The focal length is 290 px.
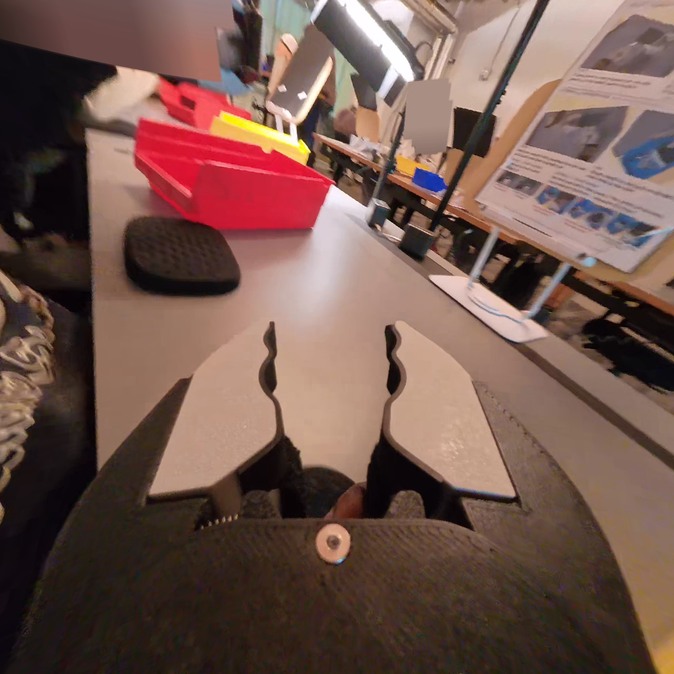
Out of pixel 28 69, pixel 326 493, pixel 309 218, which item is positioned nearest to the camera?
pixel 326 493

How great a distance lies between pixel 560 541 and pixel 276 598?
0.051 m

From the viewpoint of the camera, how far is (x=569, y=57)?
364.4cm

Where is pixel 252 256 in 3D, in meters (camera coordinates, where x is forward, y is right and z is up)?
(0.464, -0.134, 0.127)

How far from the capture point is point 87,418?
20.8cm

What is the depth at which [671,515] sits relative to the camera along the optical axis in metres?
0.307

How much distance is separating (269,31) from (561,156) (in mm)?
6337

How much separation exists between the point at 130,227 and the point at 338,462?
1.263 ft

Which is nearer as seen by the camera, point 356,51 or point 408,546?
point 408,546

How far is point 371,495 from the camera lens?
21.4cm

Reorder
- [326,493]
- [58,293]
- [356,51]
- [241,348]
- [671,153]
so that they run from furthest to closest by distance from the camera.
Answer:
1. [356,51]
2. [671,153]
3. [58,293]
4. [326,493]
5. [241,348]

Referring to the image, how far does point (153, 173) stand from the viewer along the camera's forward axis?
19.19 inches

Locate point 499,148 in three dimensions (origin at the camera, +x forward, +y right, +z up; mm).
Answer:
(571, 310, 359)

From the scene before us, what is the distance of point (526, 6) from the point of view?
13.233 feet

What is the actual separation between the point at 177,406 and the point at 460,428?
0.077m

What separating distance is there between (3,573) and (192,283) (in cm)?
26.0

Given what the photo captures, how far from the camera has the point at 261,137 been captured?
0.895m

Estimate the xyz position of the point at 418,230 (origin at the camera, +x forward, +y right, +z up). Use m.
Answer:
(0.724, 0.199, 0.260)

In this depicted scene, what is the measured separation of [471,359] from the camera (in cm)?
43.1

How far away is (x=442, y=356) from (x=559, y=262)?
6.203 ft

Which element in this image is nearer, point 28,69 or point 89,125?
point 28,69

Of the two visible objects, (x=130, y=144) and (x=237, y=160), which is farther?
(x=130, y=144)

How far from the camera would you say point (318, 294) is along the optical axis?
0.436m
